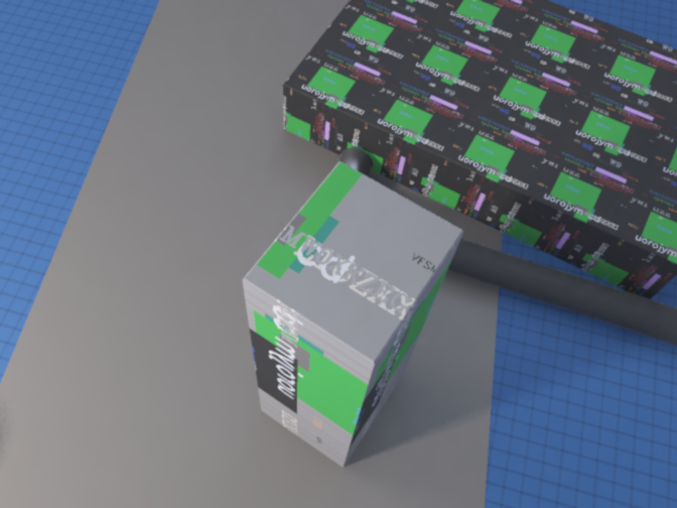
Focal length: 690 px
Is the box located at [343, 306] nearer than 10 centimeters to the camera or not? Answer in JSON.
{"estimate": false}

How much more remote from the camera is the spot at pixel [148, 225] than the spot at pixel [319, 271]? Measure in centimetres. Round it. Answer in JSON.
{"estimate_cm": 23}

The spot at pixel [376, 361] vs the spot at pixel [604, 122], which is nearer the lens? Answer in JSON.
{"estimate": "spot at pixel [376, 361]"}

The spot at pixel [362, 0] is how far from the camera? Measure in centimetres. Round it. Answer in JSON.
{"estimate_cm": 57}

